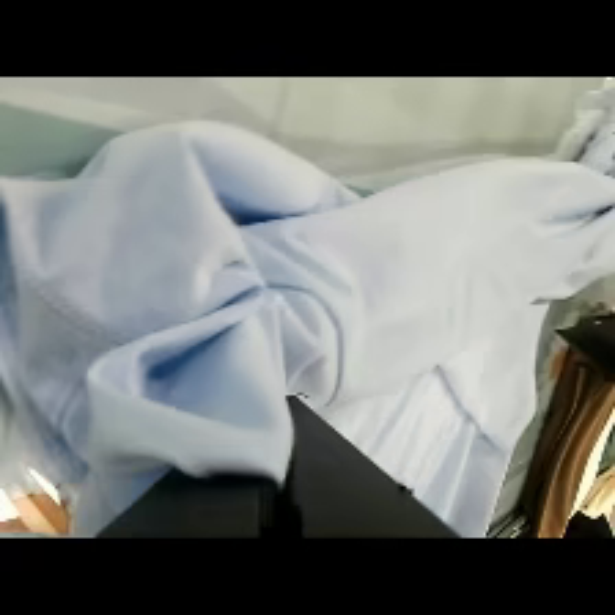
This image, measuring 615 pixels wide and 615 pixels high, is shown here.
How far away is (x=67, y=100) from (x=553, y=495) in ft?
2.465

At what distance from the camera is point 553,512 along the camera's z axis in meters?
0.779

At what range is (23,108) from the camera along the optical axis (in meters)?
0.172

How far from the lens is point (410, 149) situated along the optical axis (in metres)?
0.331

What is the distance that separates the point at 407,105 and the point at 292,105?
0.282 feet

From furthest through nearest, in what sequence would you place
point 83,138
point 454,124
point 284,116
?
1. point 454,124
2. point 284,116
3. point 83,138

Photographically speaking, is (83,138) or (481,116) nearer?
(83,138)

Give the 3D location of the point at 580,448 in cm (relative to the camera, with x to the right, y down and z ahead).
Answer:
(33.4, 14.9, 74.8)

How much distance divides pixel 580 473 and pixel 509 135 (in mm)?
488

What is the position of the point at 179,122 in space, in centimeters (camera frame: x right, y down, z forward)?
(-3.4, -6.3, 21.3)

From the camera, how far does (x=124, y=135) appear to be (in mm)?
192

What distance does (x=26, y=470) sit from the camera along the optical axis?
20.3cm

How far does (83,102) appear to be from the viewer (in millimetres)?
185

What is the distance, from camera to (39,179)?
0.601 ft

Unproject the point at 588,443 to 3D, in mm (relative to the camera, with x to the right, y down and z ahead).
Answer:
(341, 142, 744)

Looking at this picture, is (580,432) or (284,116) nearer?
(284,116)

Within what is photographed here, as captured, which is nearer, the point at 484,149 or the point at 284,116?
the point at 284,116

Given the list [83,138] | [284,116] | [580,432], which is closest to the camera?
[83,138]

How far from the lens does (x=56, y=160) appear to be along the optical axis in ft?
0.604

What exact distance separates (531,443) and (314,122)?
0.577 m

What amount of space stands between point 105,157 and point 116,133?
0.011 m

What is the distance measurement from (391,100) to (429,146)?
51 millimetres

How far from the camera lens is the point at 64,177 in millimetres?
189
